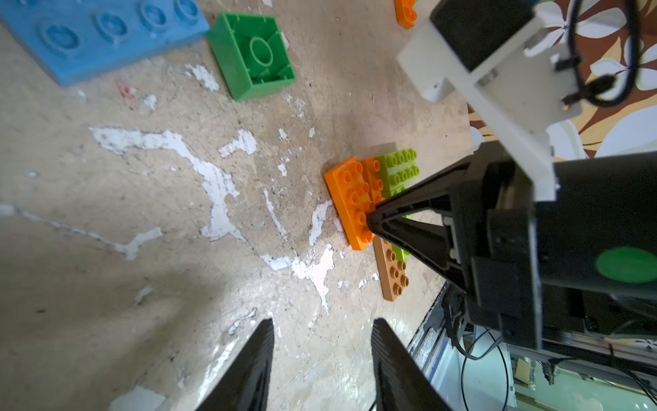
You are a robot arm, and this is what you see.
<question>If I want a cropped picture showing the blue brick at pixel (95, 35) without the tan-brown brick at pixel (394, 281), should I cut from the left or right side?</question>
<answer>right</answer>
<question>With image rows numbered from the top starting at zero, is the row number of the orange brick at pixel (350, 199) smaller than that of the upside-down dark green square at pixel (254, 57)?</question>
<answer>no</answer>
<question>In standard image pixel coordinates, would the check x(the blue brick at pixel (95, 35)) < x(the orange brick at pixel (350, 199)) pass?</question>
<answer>yes</answer>
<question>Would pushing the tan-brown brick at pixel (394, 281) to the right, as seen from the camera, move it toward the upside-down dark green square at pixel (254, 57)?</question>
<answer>no</answer>
